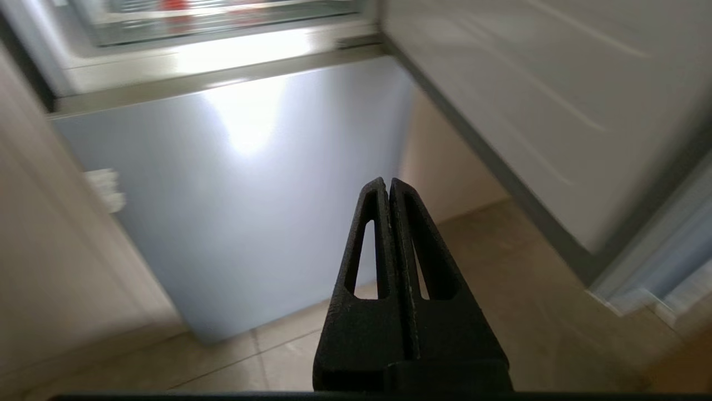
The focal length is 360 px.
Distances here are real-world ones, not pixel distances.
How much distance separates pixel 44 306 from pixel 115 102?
0.594m

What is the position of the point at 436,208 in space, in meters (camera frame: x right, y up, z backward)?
(0.267, -0.013, -1.218)

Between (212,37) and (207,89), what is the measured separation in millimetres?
101

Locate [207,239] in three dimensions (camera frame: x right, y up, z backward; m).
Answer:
(-0.326, -0.076, -0.781)

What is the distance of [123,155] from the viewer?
23.21 inches

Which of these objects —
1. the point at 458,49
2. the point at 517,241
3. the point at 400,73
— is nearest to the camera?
the point at 458,49

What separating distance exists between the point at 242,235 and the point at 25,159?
39.9 cm

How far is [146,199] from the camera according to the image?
660 mm

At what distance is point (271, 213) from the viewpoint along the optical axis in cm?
80.3

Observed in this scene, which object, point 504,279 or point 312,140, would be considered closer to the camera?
point 312,140

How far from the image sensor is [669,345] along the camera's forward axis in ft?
3.633

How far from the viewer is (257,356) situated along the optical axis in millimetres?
1074

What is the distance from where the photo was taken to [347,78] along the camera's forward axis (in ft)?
2.182

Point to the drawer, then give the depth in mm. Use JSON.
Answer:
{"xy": [222, 25], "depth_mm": 613}

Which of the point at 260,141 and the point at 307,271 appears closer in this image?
the point at 260,141

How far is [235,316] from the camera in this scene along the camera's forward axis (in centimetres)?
100.6

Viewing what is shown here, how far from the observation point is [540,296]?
1.221 metres

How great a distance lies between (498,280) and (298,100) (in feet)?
3.186
